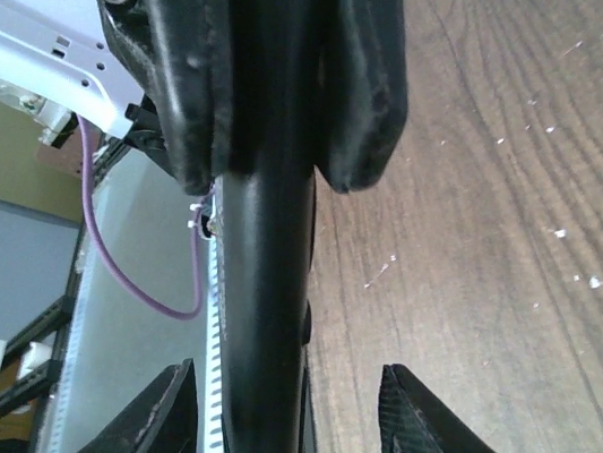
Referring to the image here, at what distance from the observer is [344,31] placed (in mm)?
52

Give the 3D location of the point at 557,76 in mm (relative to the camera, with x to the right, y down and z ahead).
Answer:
(163, -95, 280)

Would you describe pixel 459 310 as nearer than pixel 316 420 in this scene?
Yes

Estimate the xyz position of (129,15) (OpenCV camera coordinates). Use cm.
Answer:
(-3.4, -4.2, 8.8)

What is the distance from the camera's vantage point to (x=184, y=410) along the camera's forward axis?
85 millimetres

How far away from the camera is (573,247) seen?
237 mm

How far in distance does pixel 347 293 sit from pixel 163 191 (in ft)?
1.357

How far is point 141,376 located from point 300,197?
511mm

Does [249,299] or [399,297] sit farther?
[399,297]

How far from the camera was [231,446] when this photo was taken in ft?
0.254

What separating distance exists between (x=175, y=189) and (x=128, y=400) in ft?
0.924

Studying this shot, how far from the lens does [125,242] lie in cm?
68.9

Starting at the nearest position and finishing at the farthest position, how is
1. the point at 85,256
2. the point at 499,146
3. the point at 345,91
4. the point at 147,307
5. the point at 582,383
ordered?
the point at 345,91
the point at 582,383
the point at 499,146
the point at 147,307
the point at 85,256

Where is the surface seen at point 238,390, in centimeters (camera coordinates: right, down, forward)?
(-1.0, 2.7, 7.2)

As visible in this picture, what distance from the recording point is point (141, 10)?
0.087m

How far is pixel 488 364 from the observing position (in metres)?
0.246

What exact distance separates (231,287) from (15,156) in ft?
10.463

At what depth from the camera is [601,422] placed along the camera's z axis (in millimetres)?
202

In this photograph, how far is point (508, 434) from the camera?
0.226 m

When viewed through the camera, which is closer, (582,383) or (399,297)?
(582,383)

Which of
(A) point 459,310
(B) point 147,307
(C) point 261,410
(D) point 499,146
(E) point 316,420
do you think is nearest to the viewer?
(C) point 261,410

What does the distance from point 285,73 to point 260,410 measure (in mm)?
53

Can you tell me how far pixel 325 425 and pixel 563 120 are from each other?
9.89 inches
